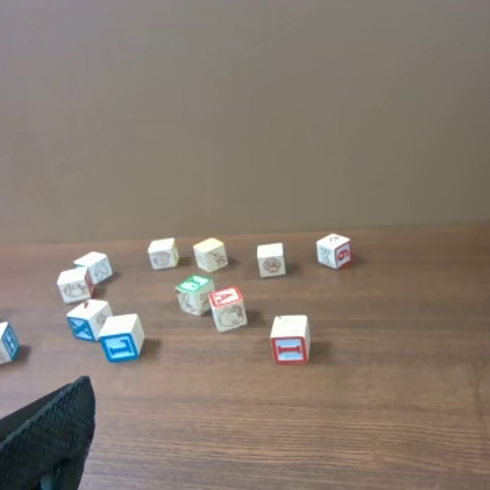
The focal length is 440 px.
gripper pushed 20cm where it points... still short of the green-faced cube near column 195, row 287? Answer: Yes
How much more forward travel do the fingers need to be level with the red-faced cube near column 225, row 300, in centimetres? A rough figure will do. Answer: Approximately 30cm.
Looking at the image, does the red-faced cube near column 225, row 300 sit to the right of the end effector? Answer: No
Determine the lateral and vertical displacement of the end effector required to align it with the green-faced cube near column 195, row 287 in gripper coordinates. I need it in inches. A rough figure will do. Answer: Shift 5in to the left and 6in down.
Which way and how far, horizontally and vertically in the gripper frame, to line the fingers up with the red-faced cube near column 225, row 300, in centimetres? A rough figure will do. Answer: It's 8cm to the left and 16cm down in the gripper's frame.
